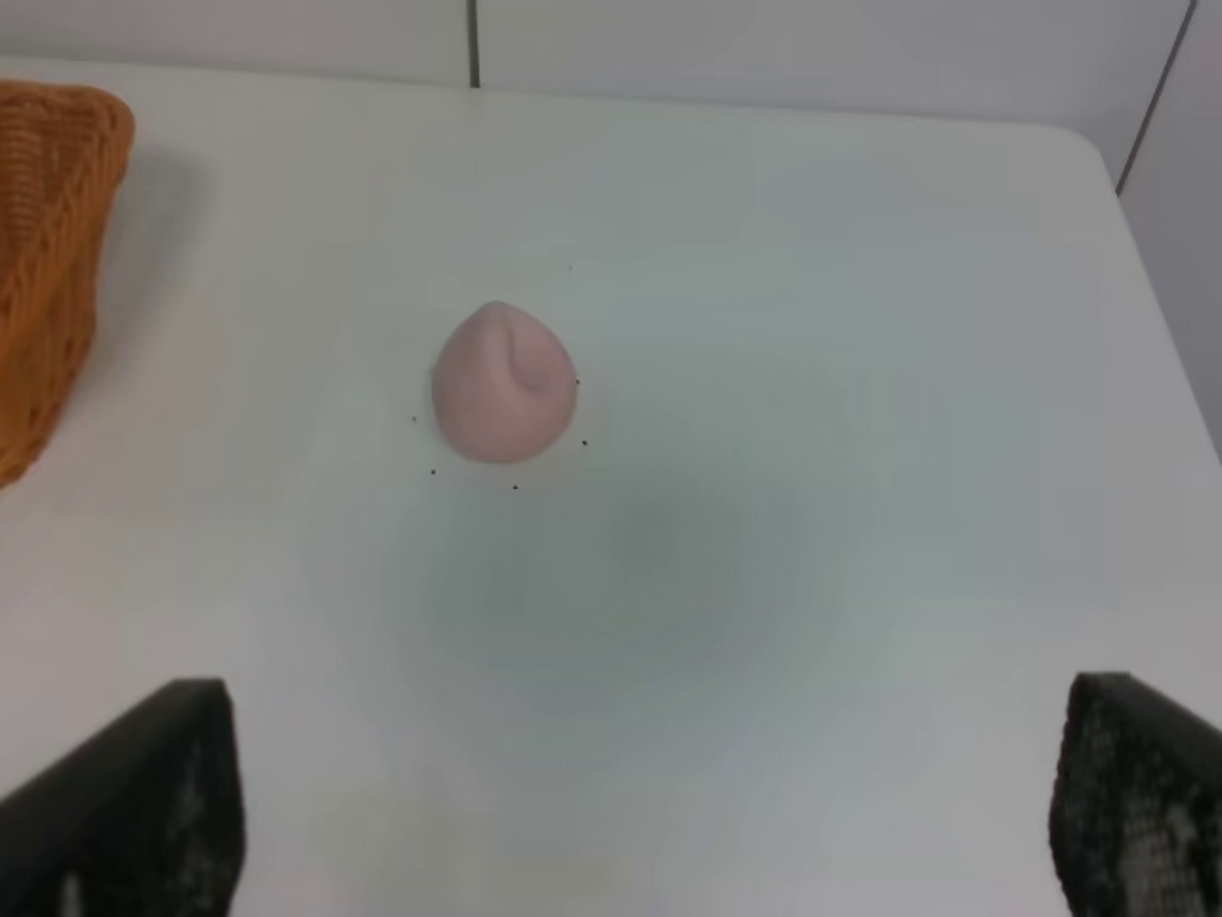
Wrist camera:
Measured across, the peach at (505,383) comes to 0.065m.
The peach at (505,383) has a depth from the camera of 0.482m.
